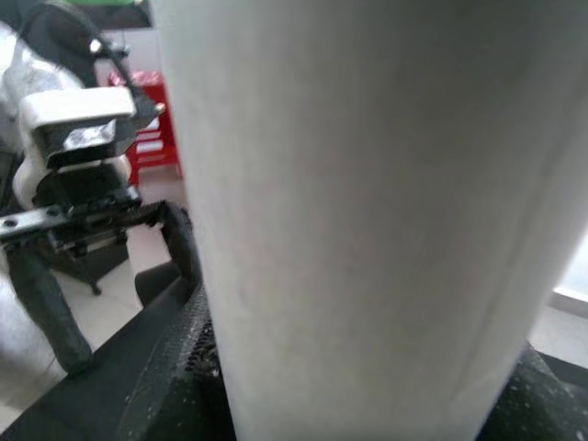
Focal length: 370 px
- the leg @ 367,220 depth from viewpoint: 0.05 meters
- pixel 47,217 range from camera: 0.20 meters
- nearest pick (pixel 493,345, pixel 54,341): pixel 493,345
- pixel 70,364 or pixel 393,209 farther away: pixel 70,364
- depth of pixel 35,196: 0.21 meters
